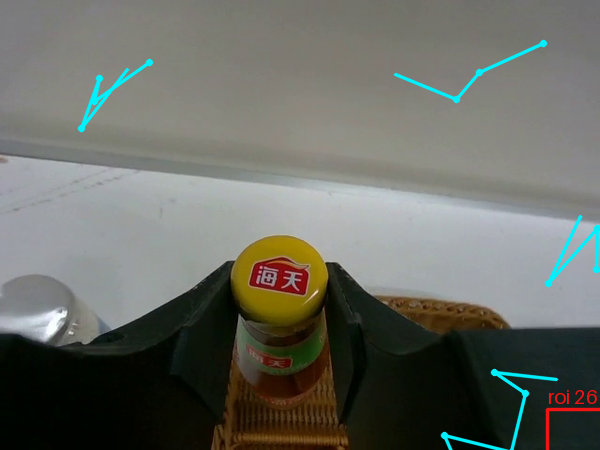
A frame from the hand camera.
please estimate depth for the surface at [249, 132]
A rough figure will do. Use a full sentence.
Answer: Judging by eye, the surface at [249, 132] is 0.48 meters from the camera.
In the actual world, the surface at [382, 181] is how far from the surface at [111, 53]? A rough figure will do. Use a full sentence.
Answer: The real-world distance between the surface at [382, 181] and the surface at [111, 53] is approximately 0.38 meters.
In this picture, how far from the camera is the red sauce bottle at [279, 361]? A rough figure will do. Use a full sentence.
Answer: In camera coordinates, the red sauce bottle at [279, 361] has a depth of 0.14 meters.
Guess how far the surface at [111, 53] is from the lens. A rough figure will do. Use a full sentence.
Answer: The range from the camera to the surface at [111, 53] is 0.39 meters.
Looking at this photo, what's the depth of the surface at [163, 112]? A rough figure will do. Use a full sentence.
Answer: The picture puts the surface at [163, 112] at a depth of 0.46 meters.
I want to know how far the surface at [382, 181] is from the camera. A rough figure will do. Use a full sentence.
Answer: Along the camera's viewing axis, the surface at [382, 181] is 0.54 meters out.
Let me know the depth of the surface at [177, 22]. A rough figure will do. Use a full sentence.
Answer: The distance between the camera and the surface at [177, 22] comes out to 0.36 meters.
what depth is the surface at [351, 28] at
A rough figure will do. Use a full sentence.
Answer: Measured from the camera, the surface at [351, 28] is 0.35 meters away.
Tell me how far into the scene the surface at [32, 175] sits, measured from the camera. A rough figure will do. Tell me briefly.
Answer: The camera depth at the surface at [32, 175] is 0.48 meters.
